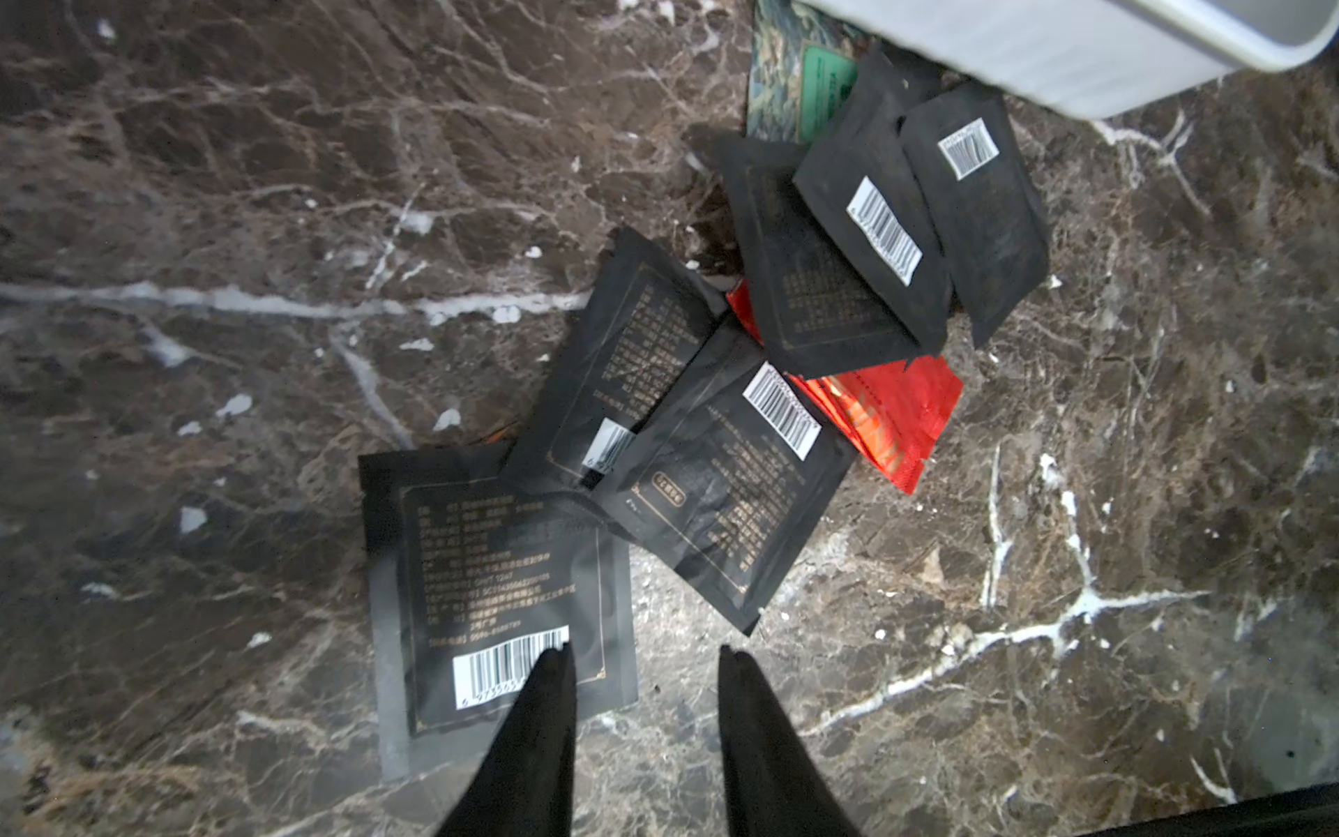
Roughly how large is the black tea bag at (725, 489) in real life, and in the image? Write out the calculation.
Actual span ~ 7.7 cm
Edges: (669, 565), (797, 395)
Span in the image = sqrt((797 - 669)**2 + (565 - 395)**2) = 213 px
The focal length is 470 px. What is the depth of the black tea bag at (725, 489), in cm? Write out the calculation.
Distance from the camera = focal length * actual span / span in the image = 470 * 7.7 / 213 = 17.0 cm
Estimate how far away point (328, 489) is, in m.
0.14
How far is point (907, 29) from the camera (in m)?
0.17
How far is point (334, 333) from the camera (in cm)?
13.6
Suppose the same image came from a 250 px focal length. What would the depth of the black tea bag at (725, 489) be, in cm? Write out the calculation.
Distance from the camera = focal length * actual span / span in the image = 250 * 7.7 / 213 = 9.0 cm
